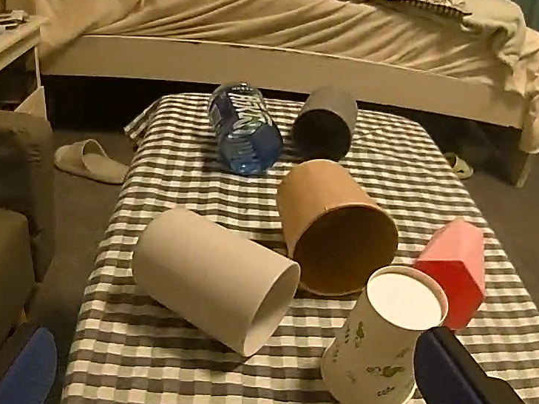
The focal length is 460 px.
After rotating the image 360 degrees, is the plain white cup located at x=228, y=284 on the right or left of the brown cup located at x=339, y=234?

Left

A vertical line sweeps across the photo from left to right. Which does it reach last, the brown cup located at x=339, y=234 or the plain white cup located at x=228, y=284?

The brown cup

